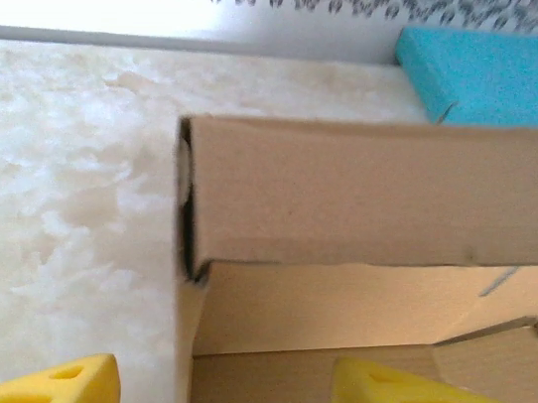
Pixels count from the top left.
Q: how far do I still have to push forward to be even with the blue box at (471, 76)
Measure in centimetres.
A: 31.5 centimetres
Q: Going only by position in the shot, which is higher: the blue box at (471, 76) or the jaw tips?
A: The blue box at (471, 76)
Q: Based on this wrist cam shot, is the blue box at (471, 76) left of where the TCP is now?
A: Nope
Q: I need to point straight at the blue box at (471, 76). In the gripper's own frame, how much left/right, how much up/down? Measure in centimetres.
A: 22.7 centimetres right, 4.6 centimetres up
